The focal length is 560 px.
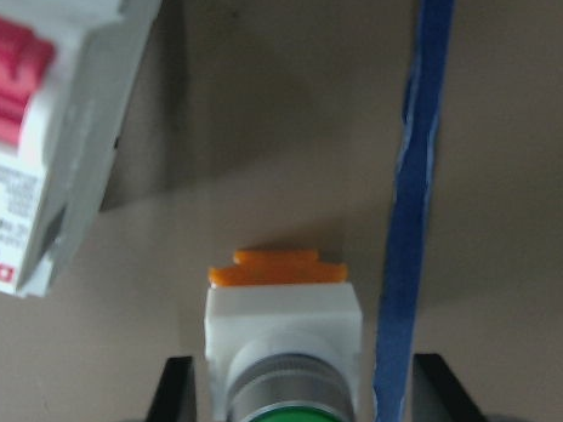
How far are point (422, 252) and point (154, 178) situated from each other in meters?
0.079

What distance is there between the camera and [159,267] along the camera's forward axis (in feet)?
0.530

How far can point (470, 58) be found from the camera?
0.467 ft

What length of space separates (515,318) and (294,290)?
7.6cm

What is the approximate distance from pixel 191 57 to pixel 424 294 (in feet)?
0.313

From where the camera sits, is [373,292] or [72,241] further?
[373,292]

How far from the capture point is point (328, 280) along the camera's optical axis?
0.481 feet

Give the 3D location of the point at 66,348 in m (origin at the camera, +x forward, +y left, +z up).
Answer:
(0.171, 0.066, -0.042)

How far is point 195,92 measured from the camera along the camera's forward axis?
142mm

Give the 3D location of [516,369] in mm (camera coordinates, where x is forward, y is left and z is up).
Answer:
(182, -74, -50)

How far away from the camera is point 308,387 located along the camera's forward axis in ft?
0.369

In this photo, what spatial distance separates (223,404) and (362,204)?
2.51 inches

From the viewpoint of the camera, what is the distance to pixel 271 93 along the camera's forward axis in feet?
0.470

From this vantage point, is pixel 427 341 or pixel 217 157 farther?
pixel 427 341

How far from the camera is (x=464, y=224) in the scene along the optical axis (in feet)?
0.528

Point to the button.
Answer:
[285, 364]

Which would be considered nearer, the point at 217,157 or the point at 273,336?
the point at 273,336

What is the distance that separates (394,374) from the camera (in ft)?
0.592
